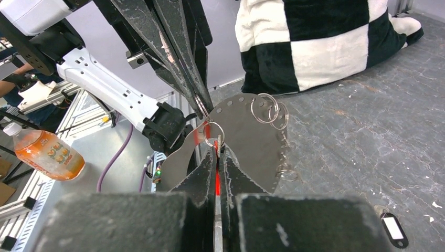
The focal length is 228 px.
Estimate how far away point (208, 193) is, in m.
0.076
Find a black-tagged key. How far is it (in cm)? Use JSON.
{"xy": [392, 229], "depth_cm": 32.6}
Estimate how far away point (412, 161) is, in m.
0.382
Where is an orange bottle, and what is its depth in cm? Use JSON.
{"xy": [47, 154], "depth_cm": 57.9}
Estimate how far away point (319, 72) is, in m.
0.532
